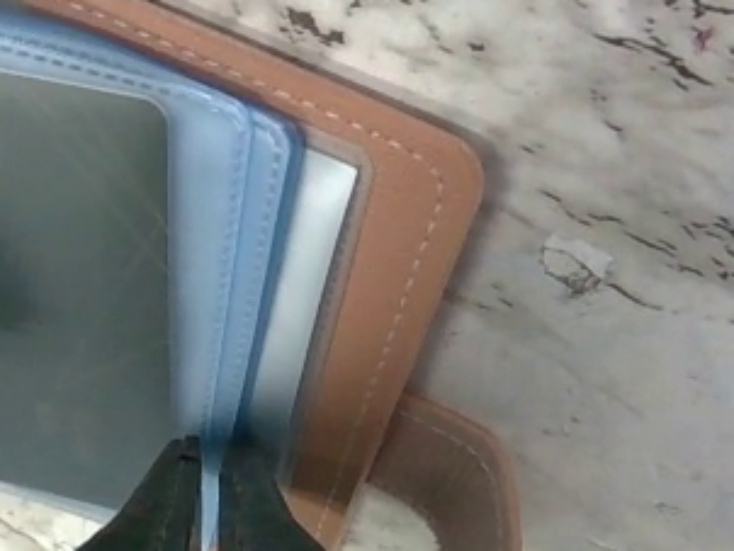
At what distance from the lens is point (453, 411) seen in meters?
0.129

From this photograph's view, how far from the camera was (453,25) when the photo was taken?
9.8 centimetres

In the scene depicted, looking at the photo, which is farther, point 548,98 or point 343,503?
point 343,503

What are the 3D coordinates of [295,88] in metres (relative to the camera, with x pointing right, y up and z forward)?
(-0.008, 0.021, 0.106)

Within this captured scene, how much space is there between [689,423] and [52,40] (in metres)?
0.086

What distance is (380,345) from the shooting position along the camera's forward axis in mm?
122

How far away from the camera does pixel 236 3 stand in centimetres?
10.6

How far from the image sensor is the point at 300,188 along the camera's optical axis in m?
0.112

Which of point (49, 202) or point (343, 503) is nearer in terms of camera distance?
point (49, 202)

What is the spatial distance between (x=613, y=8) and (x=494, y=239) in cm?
2.9

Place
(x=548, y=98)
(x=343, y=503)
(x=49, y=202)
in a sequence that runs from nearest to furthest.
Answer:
(x=548, y=98)
(x=49, y=202)
(x=343, y=503)

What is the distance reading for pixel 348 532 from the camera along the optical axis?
0.151 meters

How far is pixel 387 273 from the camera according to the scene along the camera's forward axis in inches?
4.53

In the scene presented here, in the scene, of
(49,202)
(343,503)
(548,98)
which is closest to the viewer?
(548,98)

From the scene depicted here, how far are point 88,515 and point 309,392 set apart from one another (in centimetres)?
6.0

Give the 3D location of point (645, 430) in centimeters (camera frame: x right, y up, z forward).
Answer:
(3.3, -1.9, 11.9)

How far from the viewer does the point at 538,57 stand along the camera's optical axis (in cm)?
9.6

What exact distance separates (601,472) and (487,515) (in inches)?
0.61

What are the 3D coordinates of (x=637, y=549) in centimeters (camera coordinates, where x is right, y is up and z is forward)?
(3.6, -3.7, 13.1)

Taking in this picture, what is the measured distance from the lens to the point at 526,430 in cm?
12.6

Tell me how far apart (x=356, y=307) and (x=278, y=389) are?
0.77 inches

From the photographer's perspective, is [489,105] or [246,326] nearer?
[489,105]

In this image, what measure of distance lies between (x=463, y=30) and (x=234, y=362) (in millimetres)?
55
